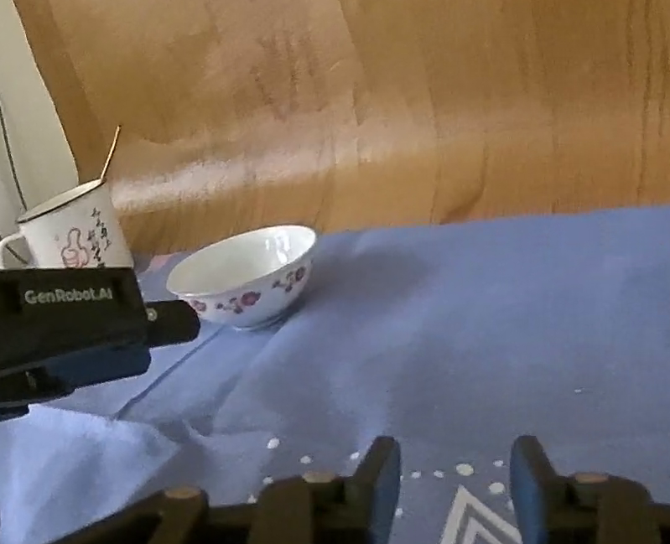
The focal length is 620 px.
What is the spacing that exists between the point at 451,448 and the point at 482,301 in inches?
4.31

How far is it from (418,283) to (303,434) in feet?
0.42

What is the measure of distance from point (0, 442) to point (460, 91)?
39.1cm

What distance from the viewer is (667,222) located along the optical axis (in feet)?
1.08

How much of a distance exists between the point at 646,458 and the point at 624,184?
0.27 m

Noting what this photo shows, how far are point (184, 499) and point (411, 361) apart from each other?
0.20m

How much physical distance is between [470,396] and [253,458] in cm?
9.1

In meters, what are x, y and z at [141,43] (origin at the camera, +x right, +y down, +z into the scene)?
(-0.188, -0.212, 0.541)

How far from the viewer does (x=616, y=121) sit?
402 mm

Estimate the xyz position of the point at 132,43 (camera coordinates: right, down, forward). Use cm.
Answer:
(-19.8, -21.4, 54.5)

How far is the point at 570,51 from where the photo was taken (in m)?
0.40

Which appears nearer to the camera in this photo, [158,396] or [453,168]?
[158,396]

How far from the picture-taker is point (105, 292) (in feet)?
0.62

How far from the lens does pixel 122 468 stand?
0.27 meters

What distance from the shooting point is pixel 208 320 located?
1.156 feet

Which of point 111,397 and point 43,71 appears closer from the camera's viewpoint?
point 111,397

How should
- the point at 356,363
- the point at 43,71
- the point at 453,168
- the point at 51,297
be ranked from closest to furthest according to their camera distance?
1. the point at 51,297
2. the point at 356,363
3. the point at 453,168
4. the point at 43,71

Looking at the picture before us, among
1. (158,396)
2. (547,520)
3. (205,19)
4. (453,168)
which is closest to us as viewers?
(547,520)

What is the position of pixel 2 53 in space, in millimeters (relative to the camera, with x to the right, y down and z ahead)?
(-396, -252, 623)

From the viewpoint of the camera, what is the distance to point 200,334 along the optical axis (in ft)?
1.21

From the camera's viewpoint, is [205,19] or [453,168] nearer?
[453,168]

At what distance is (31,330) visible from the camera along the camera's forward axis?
0.17 meters

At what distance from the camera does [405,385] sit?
26.1cm
